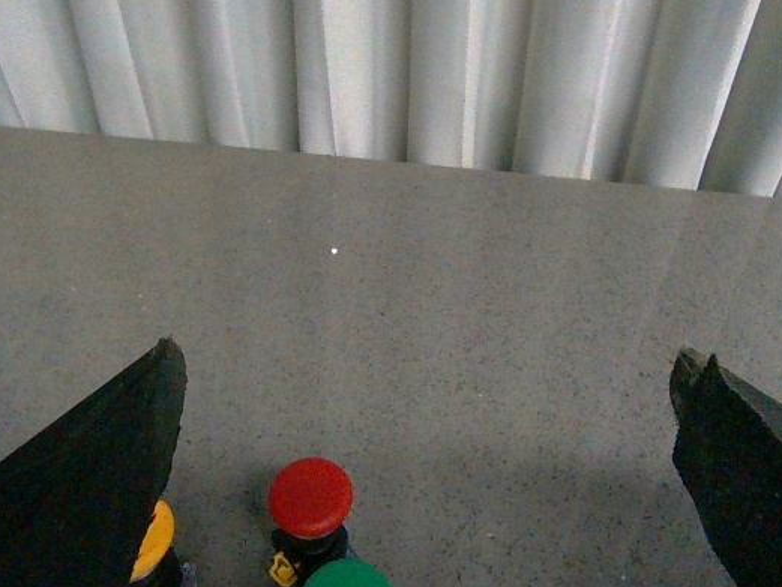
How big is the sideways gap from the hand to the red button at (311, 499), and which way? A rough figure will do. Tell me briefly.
Estimate: 0.03 m left.
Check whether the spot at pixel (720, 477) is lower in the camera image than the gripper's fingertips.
Yes.
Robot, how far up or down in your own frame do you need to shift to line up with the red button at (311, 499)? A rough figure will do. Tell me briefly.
That's 0.17 m down, gripper frame.
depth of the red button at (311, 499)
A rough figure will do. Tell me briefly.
Approximately 0.27 m.
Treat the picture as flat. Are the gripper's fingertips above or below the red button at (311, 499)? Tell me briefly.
In the picture, the gripper's fingertips are above the red button at (311, 499).
